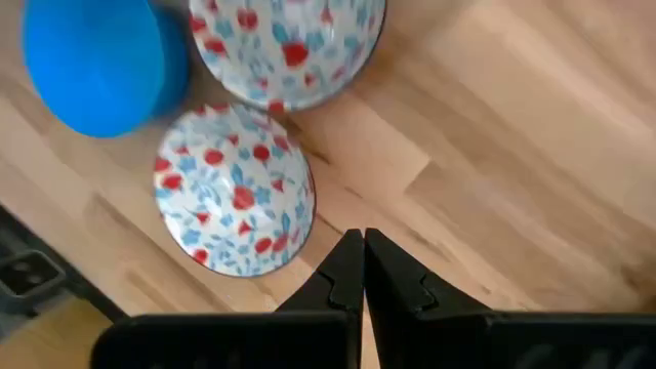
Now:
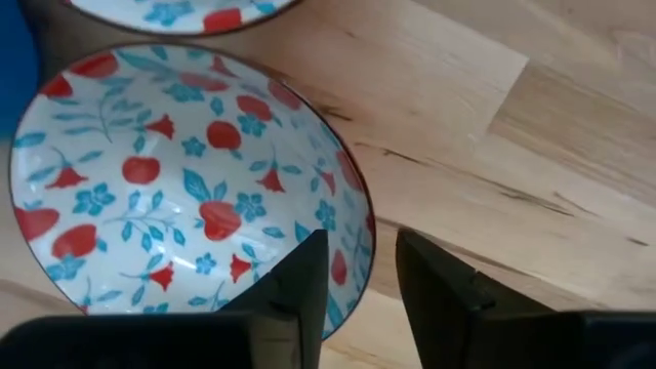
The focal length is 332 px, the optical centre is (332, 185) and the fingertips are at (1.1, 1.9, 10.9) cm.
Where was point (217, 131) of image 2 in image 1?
[259, 149]
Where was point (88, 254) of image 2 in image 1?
[174, 190]
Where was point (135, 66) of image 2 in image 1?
[235, 111]
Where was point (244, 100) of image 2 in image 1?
[277, 138]
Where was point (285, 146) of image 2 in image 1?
[290, 167]
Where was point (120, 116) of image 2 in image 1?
[217, 129]
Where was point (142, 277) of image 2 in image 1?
[193, 213]
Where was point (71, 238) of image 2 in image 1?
[169, 179]
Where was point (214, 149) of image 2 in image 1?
[254, 158]
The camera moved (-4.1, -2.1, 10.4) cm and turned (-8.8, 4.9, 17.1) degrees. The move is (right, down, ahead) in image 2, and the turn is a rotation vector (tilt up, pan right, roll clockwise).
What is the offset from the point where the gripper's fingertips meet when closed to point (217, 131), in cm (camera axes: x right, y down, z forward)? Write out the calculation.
Match in image 1: (259, 149)
Lens distortion: small
Corrected for the turn = (259, 149) rotated by (8.8, -4.9, -17.1) degrees = (211, 124)
Parallax in y = 124 - 131 = -7 px, too small to triangulate
Depth ≈ 12.7 cm
Right of the camera = (x - centre x) · depth / focal length = (217 - 332) · 12.7 / 332 = -4.4 cm
Down from the camera = (y - centre y) · depth / focal length = (131 - 185) · 12.7 / 332 = -2.1 cm
From the fingertips = (right, down, depth) - fingertips = (-4.4, -2.1, 12.7) - (1.1, 1.9, 10.9) = (-5.5, -4.0, 1.8) cm
Between the fingers? no
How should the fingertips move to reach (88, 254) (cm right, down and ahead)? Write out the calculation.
Match in image 1: (174, 190)
Lens distortion: small
Corrected for the turn = (174, 190) rotated by (8.8, -4.9, -17.1) degrees = (140, 191)
Parallax in y = 191 - 254 = -63 px
Pixels from centre = 191 - 185 = 6 px
Depth = (focal length · move down - pixels from centre · move ahead) / parallax = (332 · (-2.1) - 6 · 10.4) / (-63) = (-697.2 - 62.4) / (-63) = -759.6 / (-63) = 12.1 cm
Right of the camera = (x - centre x) · depth / focal length = (88 - 332) · 12.1 / 332 = -8.9 cm
Down from the camera = (y - centre y) · depth / focal length = (254 - 185) · 12.1 / 332 = 2.5 cm
From the fingertips = (right, down, depth) - fingertips = (-8.9, 2.5, 12.1) - (1.1, 1.9, 10.9) = (-10.0, 0.6, 1.2) cm
Between the fingers? no
